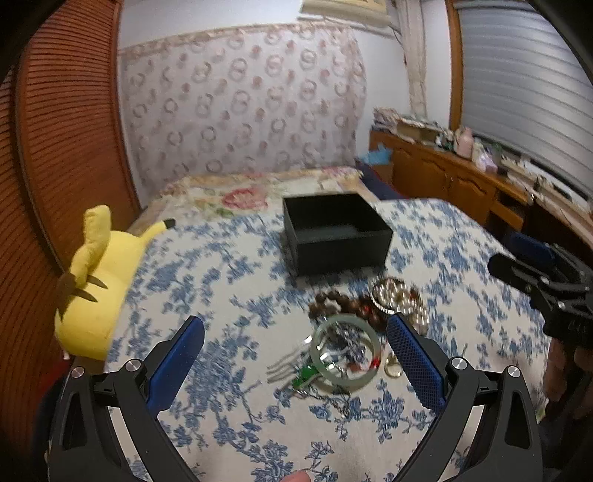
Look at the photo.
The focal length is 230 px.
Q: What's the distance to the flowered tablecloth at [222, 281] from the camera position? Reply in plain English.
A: The depth is 29 cm.
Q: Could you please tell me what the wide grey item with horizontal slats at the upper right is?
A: It is a window blind.
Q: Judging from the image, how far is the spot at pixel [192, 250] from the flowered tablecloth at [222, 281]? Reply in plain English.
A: Close to 10 cm.
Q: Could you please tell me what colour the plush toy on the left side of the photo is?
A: The plush toy is mainly yellow.
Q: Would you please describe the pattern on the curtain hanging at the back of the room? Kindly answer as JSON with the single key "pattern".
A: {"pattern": "rows of rings or circles"}
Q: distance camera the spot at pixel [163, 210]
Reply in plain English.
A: Somewhere near 101 cm.
